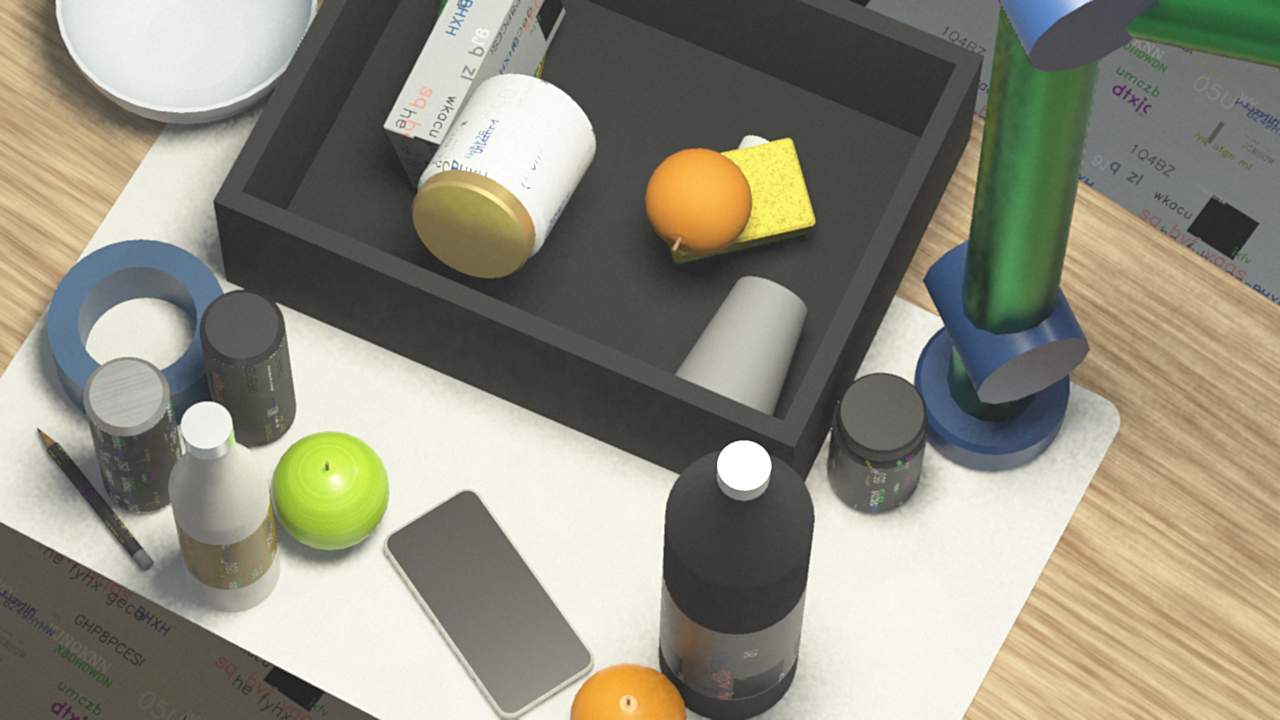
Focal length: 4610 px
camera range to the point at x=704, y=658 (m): 2.80
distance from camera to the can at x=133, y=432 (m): 2.82
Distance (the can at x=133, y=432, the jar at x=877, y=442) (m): 0.46
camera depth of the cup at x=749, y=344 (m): 2.92
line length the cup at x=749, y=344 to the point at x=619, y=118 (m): 0.22
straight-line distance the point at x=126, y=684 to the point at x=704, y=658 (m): 1.04
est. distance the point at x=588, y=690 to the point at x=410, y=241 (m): 0.36
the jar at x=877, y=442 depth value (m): 2.86
